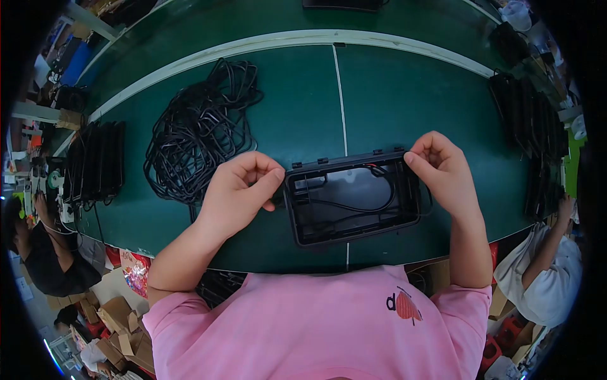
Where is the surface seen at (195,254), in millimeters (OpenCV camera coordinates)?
(-127, 80, 208)

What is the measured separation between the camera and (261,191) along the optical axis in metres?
0.205

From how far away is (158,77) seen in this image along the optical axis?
314 mm

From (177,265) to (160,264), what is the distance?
41 millimetres

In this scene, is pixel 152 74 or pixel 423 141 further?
pixel 152 74

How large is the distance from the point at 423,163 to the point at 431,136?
0.122ft

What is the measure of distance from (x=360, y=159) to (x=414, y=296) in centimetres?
21.0

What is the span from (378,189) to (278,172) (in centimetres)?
14.4

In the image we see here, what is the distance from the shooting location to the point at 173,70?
1.021 ft

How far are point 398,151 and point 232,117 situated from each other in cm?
26.6

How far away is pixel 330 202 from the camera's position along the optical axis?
26.3 cm

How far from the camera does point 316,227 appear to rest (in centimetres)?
26.7

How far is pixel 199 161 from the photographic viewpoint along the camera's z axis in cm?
31.2

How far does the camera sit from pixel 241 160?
0.672ft

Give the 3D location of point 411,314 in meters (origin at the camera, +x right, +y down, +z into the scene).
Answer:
(0.138, 0.150, 0.167)

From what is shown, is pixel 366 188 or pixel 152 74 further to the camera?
pixel 152 74

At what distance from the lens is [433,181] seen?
18.9 centimetres

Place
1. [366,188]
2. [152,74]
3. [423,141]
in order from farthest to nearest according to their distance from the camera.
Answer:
[152,74] > [366,188] > [423,141]

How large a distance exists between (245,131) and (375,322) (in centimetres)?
32.4

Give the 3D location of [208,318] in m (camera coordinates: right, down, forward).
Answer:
(-0.122, 0.176, 0.205)

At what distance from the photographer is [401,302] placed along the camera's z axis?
0.182 meters

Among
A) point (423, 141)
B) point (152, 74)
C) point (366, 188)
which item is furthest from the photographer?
point (152, 74)
